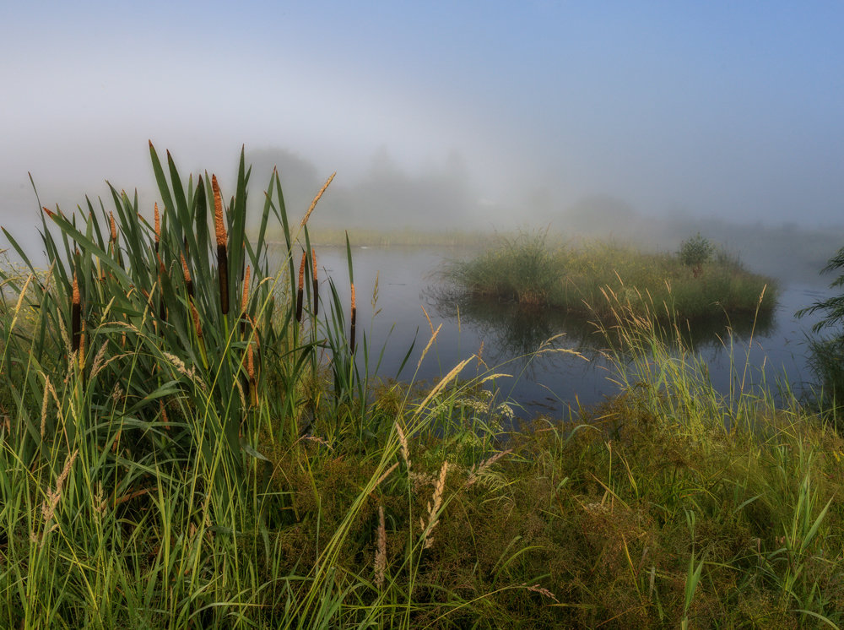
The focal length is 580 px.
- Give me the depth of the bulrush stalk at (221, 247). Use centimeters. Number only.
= 132
